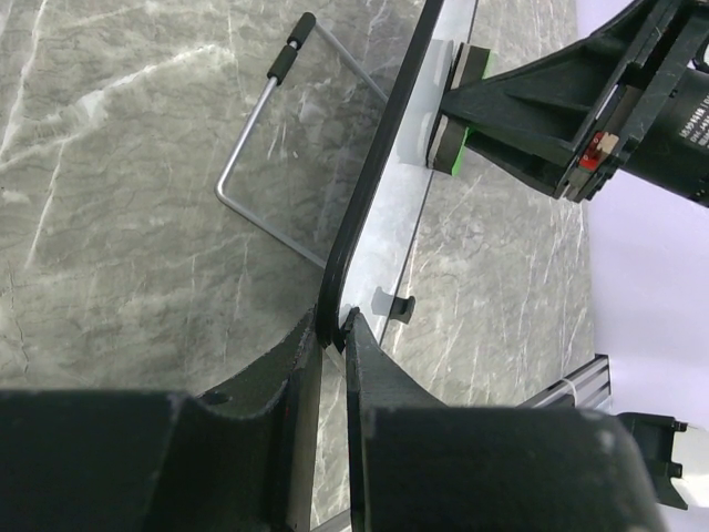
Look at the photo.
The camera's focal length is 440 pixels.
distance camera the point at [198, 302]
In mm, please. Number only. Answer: 242
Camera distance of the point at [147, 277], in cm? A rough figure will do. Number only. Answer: 22
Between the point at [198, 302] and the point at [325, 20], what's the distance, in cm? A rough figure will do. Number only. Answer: 22
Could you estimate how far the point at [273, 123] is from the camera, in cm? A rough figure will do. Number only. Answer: 28
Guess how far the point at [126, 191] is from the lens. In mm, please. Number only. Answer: 217
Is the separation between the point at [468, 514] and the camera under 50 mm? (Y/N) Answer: Y
